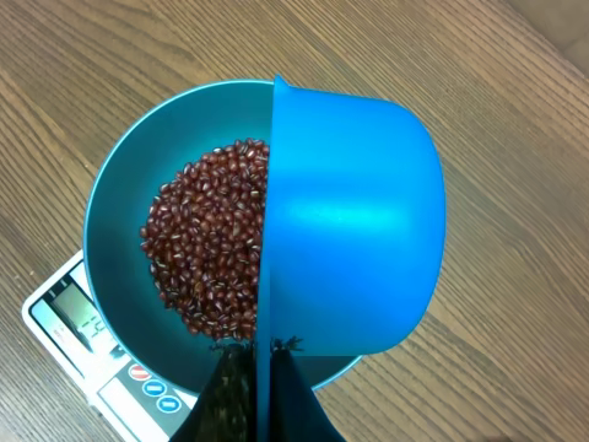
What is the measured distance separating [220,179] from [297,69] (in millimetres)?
138

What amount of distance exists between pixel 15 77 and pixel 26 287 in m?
0.16

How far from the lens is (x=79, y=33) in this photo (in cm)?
30.6

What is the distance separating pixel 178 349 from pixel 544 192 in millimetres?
318

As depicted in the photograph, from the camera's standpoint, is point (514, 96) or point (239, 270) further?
point (514, 96)

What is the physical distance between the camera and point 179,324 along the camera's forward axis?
9.29 inches

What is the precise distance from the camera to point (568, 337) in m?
0.33

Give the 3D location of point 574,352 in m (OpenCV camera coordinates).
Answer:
(0.222, 0.105, 0.330)

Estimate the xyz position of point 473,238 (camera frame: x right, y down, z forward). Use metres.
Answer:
(0.144, 0.014, 0.331)

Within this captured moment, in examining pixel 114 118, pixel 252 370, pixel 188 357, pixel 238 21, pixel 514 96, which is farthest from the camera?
pixel 514 96

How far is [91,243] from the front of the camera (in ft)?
0.63

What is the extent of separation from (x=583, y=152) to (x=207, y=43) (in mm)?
334

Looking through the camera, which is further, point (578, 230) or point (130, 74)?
point (578, 230)

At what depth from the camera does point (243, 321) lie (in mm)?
240

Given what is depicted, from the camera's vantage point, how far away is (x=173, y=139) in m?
0.23

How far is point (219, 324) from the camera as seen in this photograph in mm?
240

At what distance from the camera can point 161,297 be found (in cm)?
23.8
